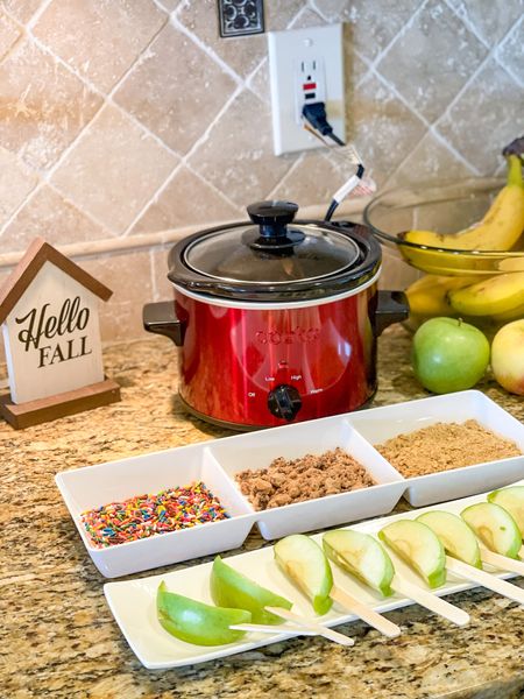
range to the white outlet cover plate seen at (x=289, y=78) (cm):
156
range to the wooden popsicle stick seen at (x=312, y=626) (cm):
116
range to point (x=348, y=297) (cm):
138
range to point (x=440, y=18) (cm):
159
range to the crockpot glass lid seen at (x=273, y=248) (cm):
140
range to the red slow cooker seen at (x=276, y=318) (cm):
136
